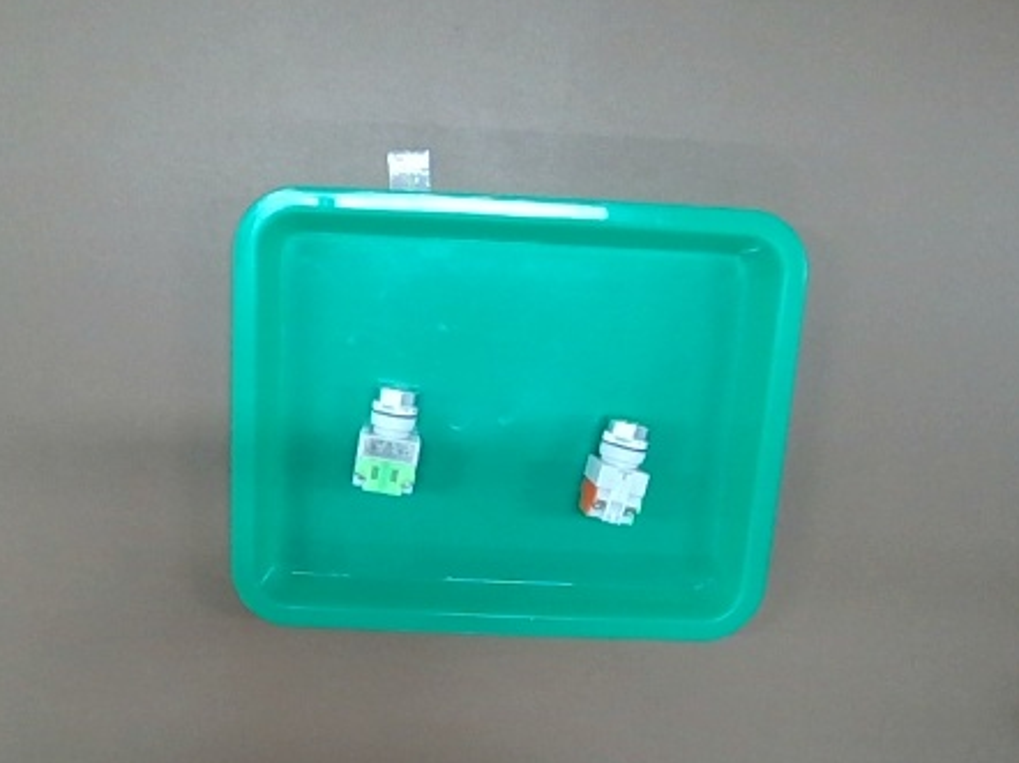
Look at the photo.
Prompt: The green tray at 517,568: how wide? Roughly is fine. Spell it out.
Response: thirty-three centimetres

